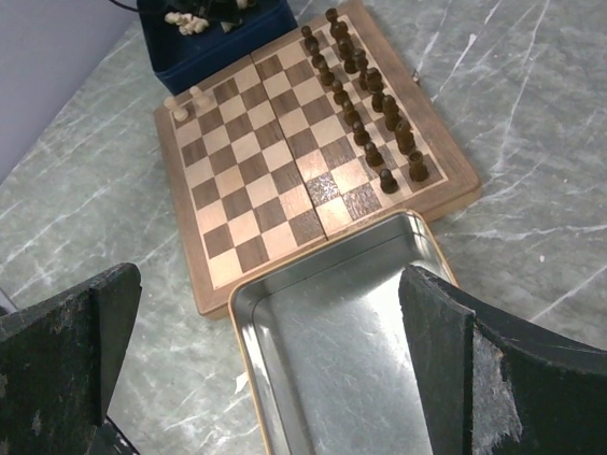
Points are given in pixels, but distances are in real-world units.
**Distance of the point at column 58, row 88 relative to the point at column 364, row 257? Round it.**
55 centimeters

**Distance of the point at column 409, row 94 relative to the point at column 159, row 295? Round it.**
33 centimeters

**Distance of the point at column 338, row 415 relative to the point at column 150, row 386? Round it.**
20 centimeters

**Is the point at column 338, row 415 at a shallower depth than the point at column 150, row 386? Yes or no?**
yes

